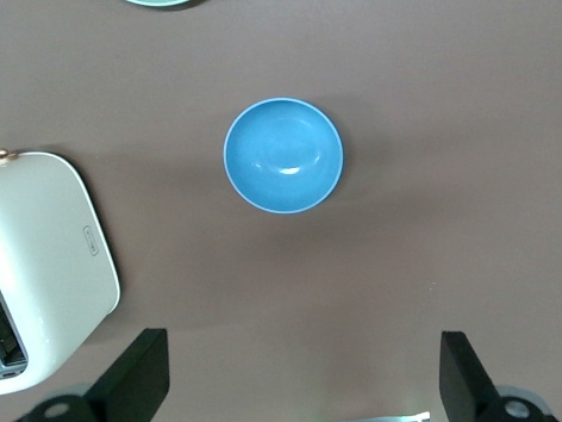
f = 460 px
How far is the toaster at column 35, row 277 from my fingertips?

about 41.5 cm

aim check on the blue bowl at column 282, row 148, tolerance 4.6 cm

no

